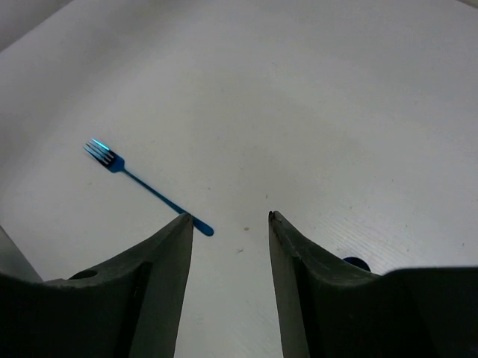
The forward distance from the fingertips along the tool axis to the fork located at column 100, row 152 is 205 millimetres.
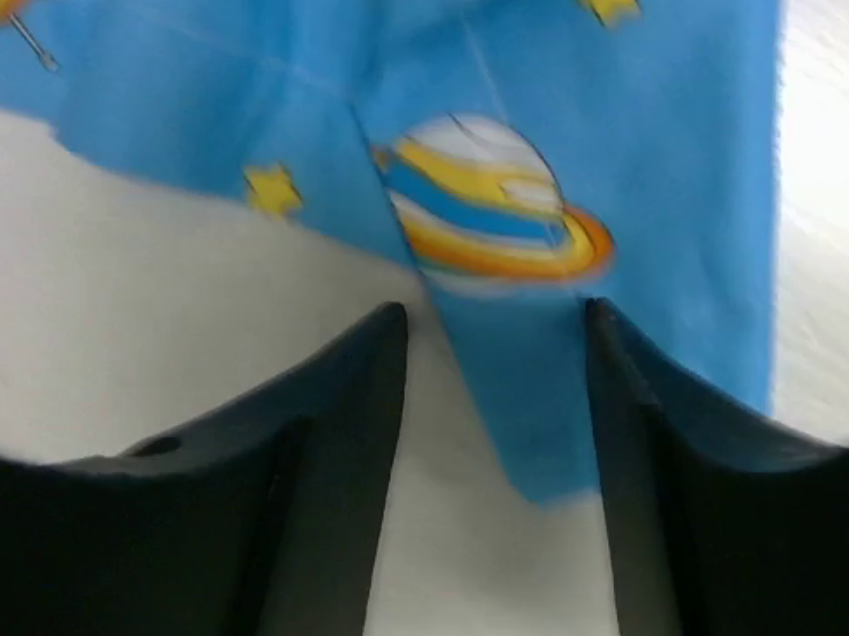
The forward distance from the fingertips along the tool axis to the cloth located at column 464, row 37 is 37 millimetres.
